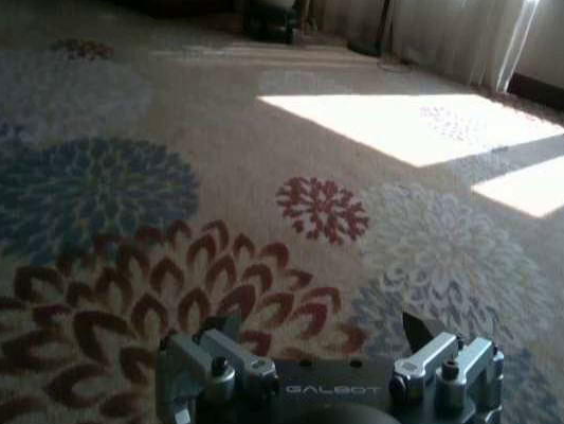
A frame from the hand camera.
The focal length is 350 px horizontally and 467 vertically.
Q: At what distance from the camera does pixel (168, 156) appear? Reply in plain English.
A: Pixel (168, 156) sits about 802 millimetres away.
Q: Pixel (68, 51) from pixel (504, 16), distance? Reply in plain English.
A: 2066 millimetres
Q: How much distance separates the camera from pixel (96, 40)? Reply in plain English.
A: Estimated at 1304 millimetres.
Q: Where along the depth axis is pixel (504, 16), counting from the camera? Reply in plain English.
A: 1789 millimetres.
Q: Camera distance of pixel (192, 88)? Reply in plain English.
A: 1133 millimetres or so.
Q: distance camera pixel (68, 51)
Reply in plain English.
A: About 1179 millimetres from the camera.
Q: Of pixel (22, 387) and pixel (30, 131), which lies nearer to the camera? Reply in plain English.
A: Should be pixel (22, 387).
